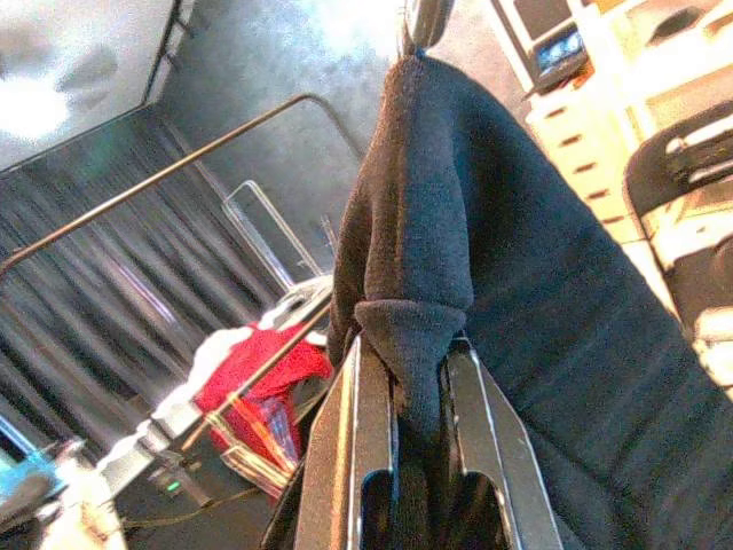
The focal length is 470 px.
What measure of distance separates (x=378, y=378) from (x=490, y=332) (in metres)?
0.038

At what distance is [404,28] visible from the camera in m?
0.094

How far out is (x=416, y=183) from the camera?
0.086 meters

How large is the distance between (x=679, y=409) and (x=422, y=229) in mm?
77

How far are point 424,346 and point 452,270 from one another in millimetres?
15

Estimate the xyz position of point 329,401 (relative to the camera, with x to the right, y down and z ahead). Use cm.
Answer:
(-0.7, 2.1, 7.7)

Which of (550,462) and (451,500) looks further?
(550,462)

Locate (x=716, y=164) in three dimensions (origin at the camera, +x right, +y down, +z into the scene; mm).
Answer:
(712, -225, 946)

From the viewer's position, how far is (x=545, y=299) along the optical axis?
10.6 centimetres

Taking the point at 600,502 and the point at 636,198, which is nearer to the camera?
the point at 600,502

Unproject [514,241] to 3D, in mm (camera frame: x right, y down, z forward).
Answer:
(32, -7, 104)

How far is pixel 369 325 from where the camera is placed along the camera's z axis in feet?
0.270

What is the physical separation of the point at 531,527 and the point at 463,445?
1.3 centimetres

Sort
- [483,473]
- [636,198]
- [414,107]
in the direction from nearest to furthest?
1. [483,473]
2. [414,107]
3. [636,198]

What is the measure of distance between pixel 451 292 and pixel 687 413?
0.233ft

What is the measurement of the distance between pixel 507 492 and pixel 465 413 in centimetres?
1.3

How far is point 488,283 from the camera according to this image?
10.4 centimetres

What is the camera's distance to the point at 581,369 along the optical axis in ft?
0.342

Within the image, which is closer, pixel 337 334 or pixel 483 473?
pixel 483 473

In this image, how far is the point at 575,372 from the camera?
0.341 feet

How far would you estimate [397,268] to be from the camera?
0.083 metres

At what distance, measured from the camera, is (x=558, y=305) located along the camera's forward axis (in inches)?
4.18

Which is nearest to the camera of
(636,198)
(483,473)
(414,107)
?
(483,473)
